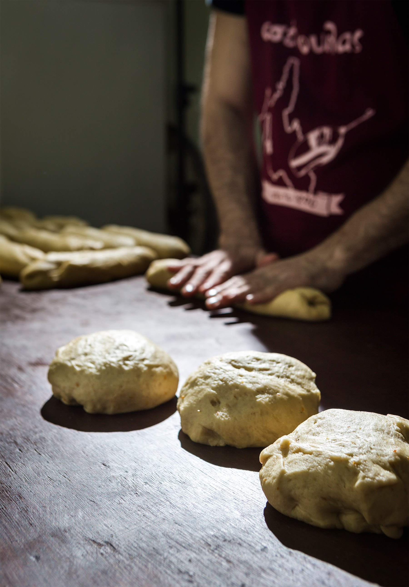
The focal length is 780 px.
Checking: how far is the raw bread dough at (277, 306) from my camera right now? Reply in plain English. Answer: Depth: 1.13 m.
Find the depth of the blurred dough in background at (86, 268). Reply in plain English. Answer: It's 1.27 m away.
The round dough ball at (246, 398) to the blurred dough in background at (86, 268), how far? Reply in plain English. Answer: Roughly 0.52 m.
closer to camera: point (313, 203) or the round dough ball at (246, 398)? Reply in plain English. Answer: The round dough ball at (246, 398).
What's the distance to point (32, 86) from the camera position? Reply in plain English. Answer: About 1.87 m.
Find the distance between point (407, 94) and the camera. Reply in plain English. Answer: Close to 1.12 m.
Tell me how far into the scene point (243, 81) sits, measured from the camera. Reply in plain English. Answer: Its depth is about 1.40 m.
